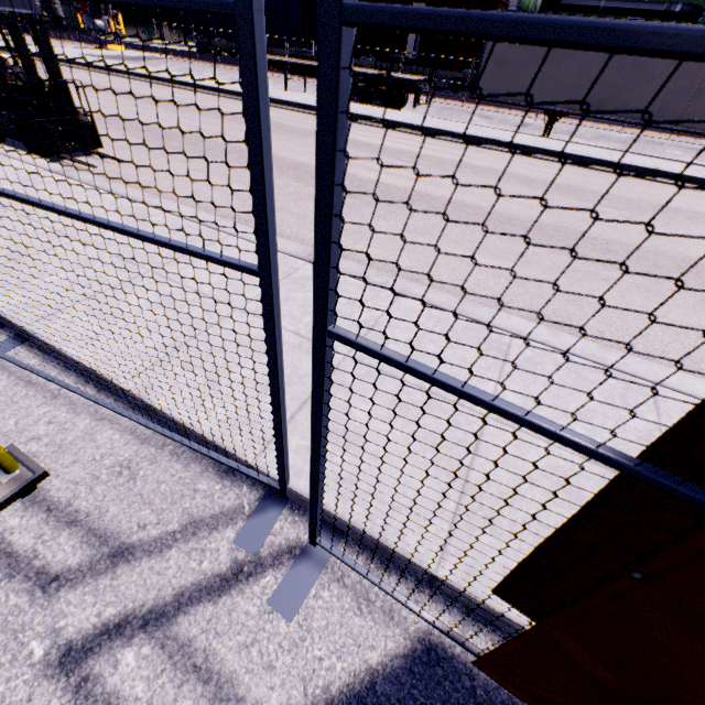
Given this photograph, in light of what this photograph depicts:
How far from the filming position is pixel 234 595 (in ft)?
6.07

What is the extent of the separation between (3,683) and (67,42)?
49.6 meters

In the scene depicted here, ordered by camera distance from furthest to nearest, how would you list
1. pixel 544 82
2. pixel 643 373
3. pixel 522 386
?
1. pixel 544 82
2. pixel 643 373
3. pixel 522 386

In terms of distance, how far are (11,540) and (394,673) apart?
2.16 meters

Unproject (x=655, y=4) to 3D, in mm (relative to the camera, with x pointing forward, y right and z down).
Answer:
(29406, 25317, -28993)

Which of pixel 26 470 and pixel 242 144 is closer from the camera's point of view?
pixel 26 470

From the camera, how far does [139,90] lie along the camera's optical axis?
50.3 feet

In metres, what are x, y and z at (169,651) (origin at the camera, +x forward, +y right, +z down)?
(1.66, -0.86, 1.41)

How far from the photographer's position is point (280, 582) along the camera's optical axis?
1.90 meters

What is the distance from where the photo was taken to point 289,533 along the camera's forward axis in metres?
2.10

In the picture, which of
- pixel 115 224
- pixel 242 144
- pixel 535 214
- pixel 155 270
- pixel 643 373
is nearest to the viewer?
pixel 115 224

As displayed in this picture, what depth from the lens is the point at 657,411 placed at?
2.95 metres

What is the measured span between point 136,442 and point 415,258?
14.1ft

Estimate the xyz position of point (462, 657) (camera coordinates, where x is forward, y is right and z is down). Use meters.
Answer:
(1.74, 0.54, 1.50)

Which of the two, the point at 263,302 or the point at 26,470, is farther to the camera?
the point at 26,470

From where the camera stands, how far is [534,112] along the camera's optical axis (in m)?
19.7

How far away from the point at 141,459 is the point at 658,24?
2.87m

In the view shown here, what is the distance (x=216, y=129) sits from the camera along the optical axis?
10.9 metres

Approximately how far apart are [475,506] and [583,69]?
58.9 feet

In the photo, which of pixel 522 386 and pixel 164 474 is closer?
pixel 164 474

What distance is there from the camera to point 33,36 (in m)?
6.43

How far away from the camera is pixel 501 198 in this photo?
8.02m

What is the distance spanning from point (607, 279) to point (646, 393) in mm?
3006
